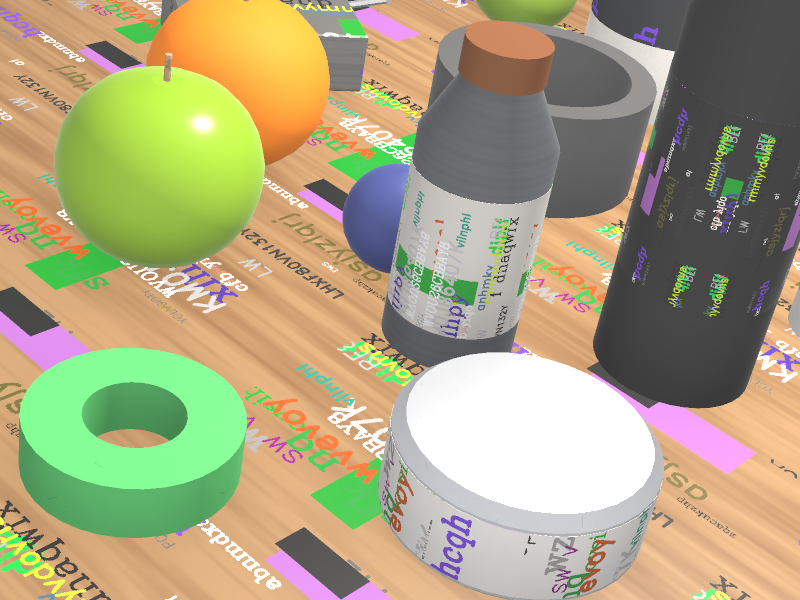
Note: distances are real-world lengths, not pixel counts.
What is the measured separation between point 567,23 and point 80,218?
387 mm

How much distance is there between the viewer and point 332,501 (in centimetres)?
45.1

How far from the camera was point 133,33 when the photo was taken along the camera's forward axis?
71.3cm

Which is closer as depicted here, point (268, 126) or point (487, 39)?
point (487, 39)

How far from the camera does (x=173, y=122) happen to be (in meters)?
0.502

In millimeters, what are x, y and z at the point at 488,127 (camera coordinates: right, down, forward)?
(29, -56, 471)

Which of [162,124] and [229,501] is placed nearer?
[229,501]

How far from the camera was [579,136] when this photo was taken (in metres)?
0.604

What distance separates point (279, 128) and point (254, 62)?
29 millimetres

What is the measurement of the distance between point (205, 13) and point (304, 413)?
18.6cm

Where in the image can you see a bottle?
(474,200)

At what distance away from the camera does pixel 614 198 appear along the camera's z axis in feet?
2.090

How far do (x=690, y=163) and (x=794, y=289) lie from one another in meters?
0.152

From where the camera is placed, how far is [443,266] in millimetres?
495

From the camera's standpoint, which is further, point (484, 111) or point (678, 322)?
point (678, 322)

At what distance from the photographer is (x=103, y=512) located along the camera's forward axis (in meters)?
0.418

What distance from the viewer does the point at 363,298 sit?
54.9 cm

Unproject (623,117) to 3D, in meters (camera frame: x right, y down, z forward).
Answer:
(0.094, -0.077, 0.608)
